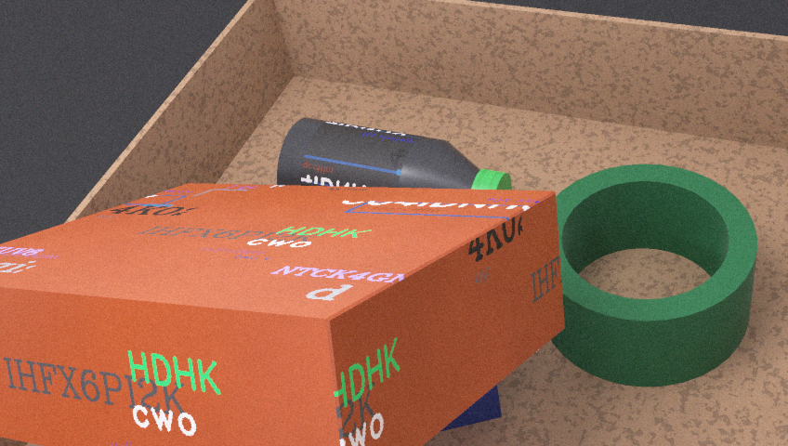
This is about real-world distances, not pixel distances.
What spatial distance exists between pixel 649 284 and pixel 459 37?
0.619 feet

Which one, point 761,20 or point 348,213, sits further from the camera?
point 761,20

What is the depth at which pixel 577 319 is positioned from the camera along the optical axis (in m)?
0.506

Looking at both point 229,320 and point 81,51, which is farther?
point 81,51

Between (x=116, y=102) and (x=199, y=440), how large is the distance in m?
0.440

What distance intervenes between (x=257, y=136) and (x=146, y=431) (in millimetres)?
351

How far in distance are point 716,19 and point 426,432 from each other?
44.7 centimetres

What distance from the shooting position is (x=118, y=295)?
1.174ft

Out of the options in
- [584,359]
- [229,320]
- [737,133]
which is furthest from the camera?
[737,133]

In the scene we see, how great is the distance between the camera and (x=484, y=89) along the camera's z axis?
2.207ft

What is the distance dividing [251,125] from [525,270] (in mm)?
314

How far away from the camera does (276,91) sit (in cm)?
71.3

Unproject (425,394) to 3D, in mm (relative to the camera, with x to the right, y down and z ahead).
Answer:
(10, 55, 360)

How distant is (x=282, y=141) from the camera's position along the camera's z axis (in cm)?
68.5

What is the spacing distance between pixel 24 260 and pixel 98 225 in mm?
54

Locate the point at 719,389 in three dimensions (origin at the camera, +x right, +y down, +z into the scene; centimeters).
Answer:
(14.9, 7.6, 51.1)

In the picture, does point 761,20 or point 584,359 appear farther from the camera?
point 761,20

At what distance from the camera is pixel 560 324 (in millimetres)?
452

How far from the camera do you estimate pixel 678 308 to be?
48.7 cm

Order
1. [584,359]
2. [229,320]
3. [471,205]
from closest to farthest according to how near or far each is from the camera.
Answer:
[229,320], [471,205], [584,359]

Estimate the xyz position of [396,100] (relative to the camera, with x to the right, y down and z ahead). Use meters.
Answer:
(0.001, -0.076, 0.696)

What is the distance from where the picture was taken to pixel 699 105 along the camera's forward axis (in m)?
0.617

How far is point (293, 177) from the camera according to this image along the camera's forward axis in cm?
59.9
